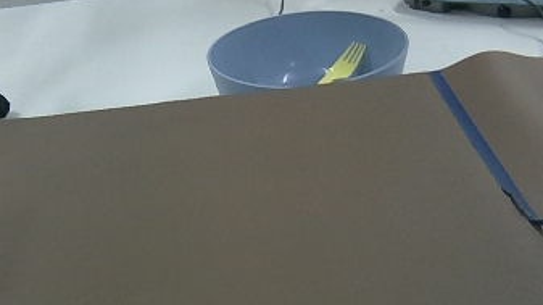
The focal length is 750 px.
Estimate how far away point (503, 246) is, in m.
0.437
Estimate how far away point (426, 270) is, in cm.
42.7
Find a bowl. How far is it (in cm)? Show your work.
Location: (274, 52)
Edge pixels: (208, 60), (406, 36)
Size in pixels = √((406 - 208)² + (60 - 36)²) = 199 px
Real size ≈ 19.6 cm
Distance from the camera = focal length · real size / size in pixels = 750 · 19.6 / 199 = 73.9 cm
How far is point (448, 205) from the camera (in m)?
0.475
